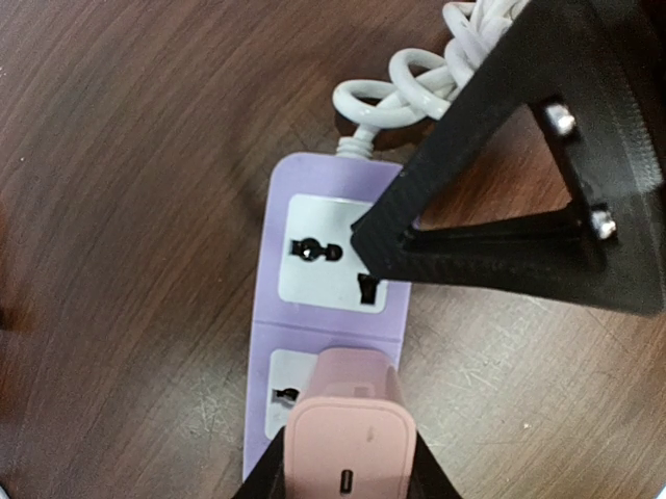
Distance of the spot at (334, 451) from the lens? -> Approximately 6.5 cm.
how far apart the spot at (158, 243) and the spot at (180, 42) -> Approximately 10.4 cm.
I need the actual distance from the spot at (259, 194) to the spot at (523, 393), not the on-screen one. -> Approximately 14.6 cm.
